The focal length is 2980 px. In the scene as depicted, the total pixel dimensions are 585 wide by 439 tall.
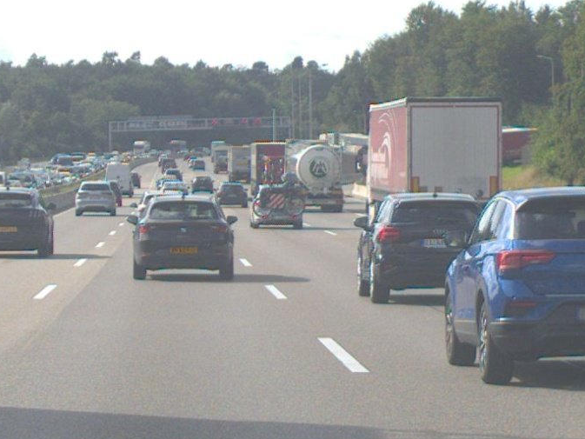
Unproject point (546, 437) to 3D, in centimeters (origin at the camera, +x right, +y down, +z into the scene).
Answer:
(156, 134, 1844)

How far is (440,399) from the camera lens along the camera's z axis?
21827 mm

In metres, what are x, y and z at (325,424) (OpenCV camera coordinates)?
(0.21, 1.33, 19.41)

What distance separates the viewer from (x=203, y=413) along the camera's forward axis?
20.4 metres

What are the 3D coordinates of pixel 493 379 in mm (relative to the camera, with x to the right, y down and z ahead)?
(1623, 1283, 24139)

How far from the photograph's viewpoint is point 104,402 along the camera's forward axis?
2143 cm

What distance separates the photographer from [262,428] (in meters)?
19.1

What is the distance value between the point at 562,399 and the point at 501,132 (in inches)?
2253

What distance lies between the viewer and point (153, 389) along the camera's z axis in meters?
22.9

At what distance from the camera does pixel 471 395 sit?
2212 cm

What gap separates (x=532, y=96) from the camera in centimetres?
7873

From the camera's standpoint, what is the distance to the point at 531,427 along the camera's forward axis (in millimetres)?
19130

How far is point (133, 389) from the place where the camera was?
2291 cm
